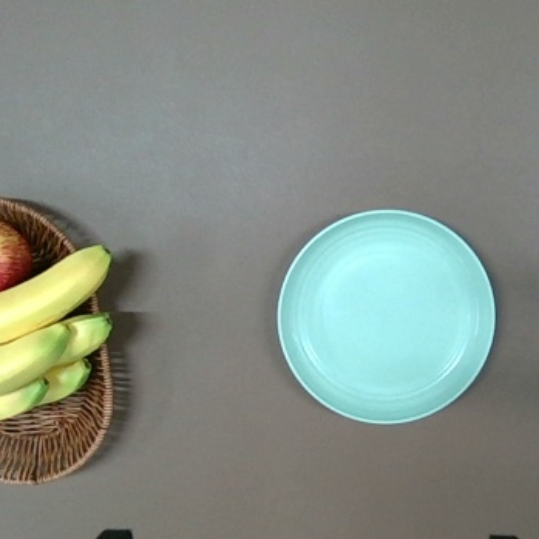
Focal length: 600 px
[request] Hey, how wide's the pale mint-green plate seen at (386, 315), in centimeters? Reply in plain English.
[reply] 20.2 cm, roughly.
[request] How far away from the viewer does the pale mint-green plate seen at (386, 315) sit, in centimeters? Reply in plain English.
[reply] Roughly 56.9 cm from the viewpoint.
[request] Length of the straight line joining the pale mint-green plate seen at (386, 315) and the brown wicker basket seen at (19, 436), in centimeters? Reply in plain English.
[reply] 38.9 cm or so.
